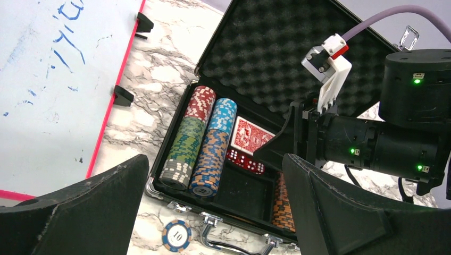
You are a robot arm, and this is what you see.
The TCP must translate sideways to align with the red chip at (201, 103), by 3.3 centimeters to the left.
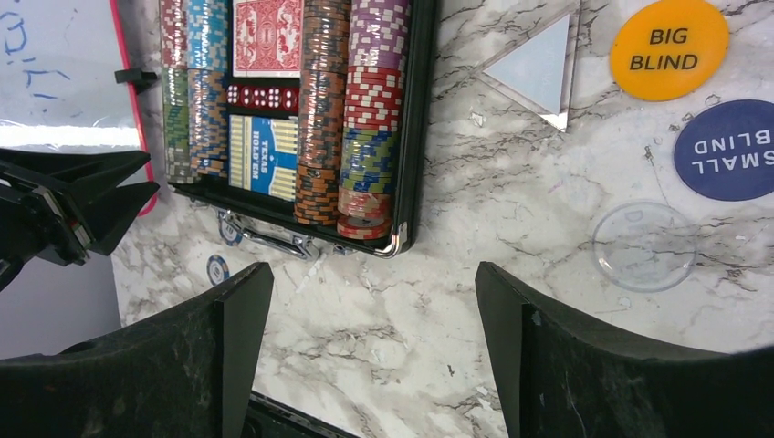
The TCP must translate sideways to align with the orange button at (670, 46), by 14.5 centimeters to the right.
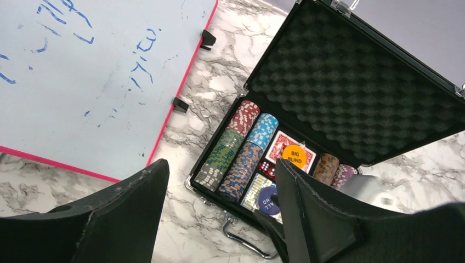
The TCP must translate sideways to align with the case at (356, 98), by 20.5 centimeters to the right.
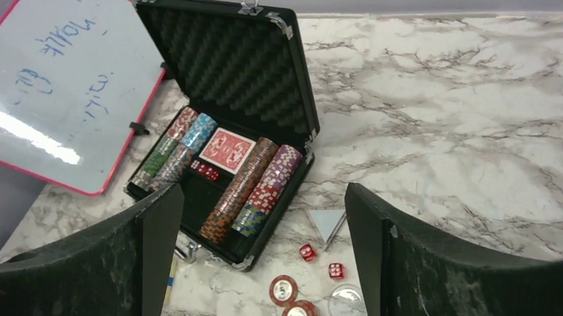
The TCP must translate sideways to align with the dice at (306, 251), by 4.5 centimeters to the right.
